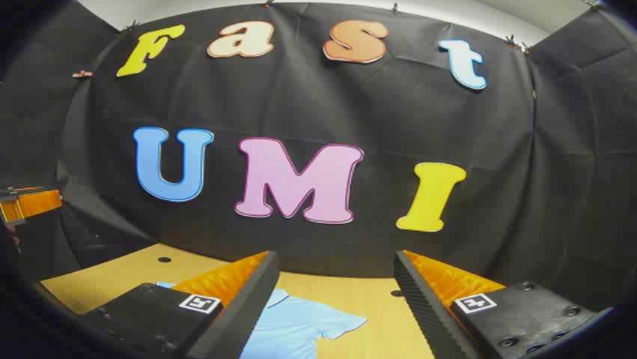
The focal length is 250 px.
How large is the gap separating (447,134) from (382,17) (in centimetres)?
50.0

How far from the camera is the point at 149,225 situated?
30.49 inches

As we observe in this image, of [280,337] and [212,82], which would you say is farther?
[212,82]

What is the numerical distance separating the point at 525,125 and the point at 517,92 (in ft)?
0.474

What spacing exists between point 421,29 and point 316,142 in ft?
1.876

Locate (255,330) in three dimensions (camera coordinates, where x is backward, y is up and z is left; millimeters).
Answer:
(-515, -471, 179)

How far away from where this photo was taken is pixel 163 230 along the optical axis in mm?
785

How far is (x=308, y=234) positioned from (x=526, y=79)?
42.00 inches

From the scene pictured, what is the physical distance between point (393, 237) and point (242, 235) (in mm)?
519

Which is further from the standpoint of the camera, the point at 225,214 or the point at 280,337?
the point at 225,214

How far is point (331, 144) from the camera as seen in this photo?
0.697 metres

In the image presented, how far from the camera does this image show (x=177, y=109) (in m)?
0.688

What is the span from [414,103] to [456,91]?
167mm

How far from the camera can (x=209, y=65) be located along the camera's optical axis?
684 mm

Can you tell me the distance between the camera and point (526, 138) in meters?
0.623

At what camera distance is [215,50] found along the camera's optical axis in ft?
2.205

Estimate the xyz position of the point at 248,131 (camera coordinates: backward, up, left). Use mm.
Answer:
(-721, 168, 225)

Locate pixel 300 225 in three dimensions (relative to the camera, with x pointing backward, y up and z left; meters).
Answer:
(-0.771, -0.173, 0.060)

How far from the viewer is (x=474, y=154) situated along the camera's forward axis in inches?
26.06

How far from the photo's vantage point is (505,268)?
0.697 meters
